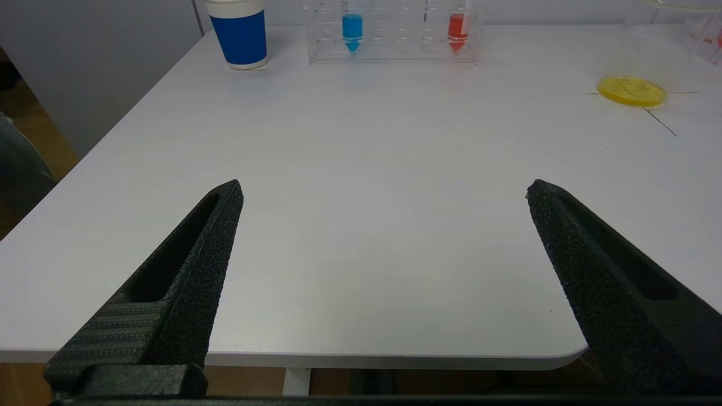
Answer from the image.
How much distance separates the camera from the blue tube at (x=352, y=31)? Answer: 51.2 cm.
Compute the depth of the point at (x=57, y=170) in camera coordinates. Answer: 147.0 cm.
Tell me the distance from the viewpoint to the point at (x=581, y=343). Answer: 21.7 cm.
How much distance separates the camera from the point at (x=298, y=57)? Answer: 55.5 cm.
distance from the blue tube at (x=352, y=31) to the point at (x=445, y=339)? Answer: 43.9 cm.
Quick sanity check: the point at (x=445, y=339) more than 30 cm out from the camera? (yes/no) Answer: No.
